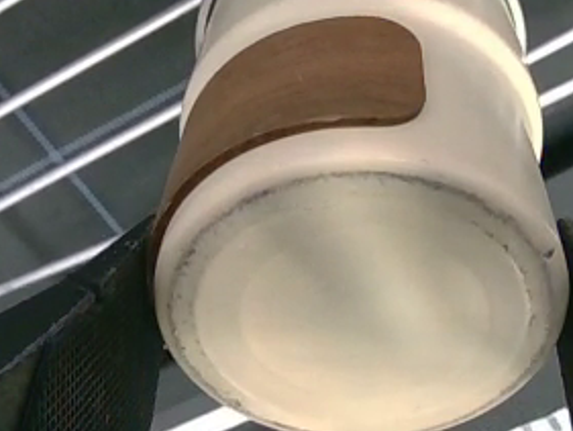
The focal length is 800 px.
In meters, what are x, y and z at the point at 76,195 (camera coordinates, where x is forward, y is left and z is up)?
(0.294, 0.074, 0.008)

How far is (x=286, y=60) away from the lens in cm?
12.4

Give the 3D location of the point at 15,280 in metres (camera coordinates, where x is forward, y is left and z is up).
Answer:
(0.317, 0.101, -0.024)

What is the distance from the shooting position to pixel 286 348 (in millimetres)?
127

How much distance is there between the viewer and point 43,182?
288mm

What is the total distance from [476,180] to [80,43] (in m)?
0.189

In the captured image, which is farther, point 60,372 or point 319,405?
point 319,405

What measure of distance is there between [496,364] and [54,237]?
0.215 meters

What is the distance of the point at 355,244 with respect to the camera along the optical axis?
0.370ft

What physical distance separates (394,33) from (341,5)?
14 millimetres

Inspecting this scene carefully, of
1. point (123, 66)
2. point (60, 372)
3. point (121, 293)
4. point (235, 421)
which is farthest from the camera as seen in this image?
point (123, 66)

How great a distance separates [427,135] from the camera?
10.8cm

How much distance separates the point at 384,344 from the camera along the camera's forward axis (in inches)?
4.92

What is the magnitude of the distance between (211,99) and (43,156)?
0.173 m

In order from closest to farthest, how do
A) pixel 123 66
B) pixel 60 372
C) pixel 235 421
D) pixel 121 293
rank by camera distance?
pixel 60 372, pixel 121 293, pixel 235 421, pixel 123 66

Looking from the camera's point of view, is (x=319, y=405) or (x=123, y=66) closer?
(x=319, y=405)

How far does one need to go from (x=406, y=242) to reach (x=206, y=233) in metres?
0.028

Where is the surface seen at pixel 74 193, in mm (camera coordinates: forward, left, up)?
(294, 74, 9)

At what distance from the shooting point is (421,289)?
0.117 metres

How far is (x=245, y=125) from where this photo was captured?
115 mm

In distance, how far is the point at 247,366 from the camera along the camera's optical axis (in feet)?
0.428

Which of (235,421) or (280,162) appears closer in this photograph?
(280,162)

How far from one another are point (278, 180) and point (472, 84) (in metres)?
0.037
